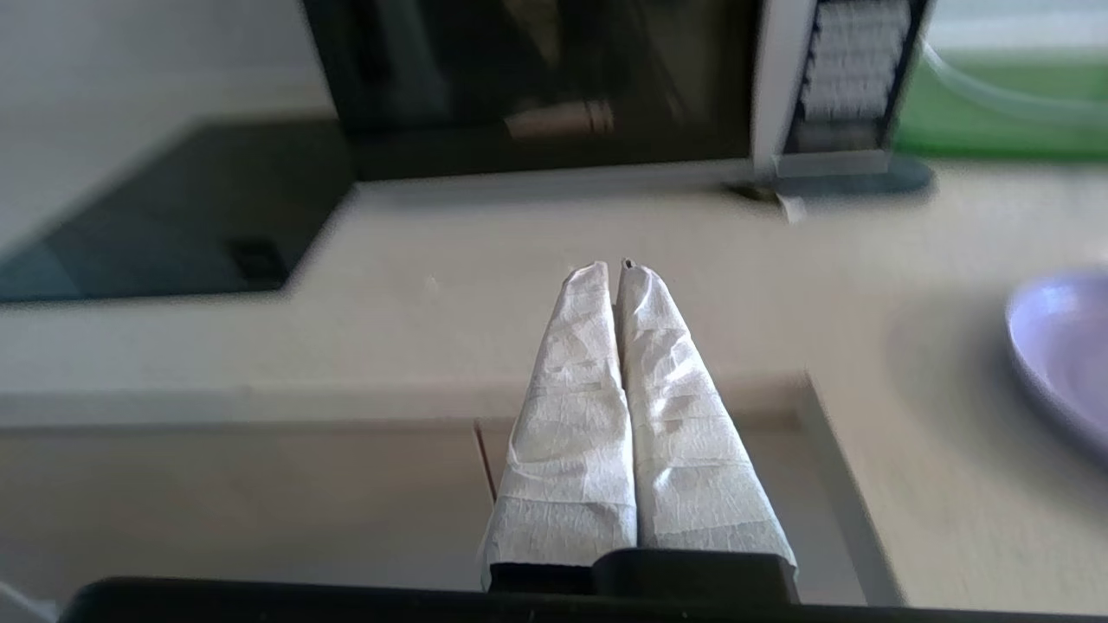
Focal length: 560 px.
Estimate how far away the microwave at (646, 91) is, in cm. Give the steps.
Real span ≈ 47.6 cm
Endpoints: (331, 91), (901, 91)
Span in the image = 901 - 331 = 570 px
Depth = focal length · real span / span in the image = 560 · 47.6 / 570 = 46.8 cm
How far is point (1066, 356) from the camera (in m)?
0.340
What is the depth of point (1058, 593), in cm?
24.1
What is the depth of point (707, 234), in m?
0.480
